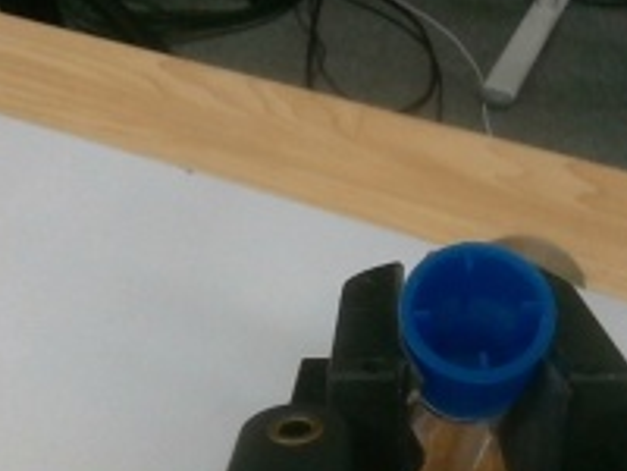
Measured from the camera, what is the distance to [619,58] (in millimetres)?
1433

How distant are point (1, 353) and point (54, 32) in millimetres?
249

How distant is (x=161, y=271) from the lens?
272mm

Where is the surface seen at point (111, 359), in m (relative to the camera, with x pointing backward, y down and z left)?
(-0.246, 0.044, 0.071)

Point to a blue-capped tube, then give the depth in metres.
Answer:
(478,324), 0.087 metres

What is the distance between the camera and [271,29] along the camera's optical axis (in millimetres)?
1588

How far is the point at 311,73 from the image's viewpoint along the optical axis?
1.469 meters

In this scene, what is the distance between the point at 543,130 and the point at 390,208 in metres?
1.075

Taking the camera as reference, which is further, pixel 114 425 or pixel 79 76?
pixel 79 76

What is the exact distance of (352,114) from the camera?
366 mm

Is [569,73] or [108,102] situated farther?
[569,73]

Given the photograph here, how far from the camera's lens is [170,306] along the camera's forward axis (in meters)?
0.261

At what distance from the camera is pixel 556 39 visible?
1491mm

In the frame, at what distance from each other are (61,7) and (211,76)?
1.268 metres

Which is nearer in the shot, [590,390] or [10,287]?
[590,390]

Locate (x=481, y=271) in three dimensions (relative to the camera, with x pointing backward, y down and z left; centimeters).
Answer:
(-8.5, 0.5, -2.1)

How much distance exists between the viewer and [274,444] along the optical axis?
2.66 inches

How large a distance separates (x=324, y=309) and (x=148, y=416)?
2.82 inches
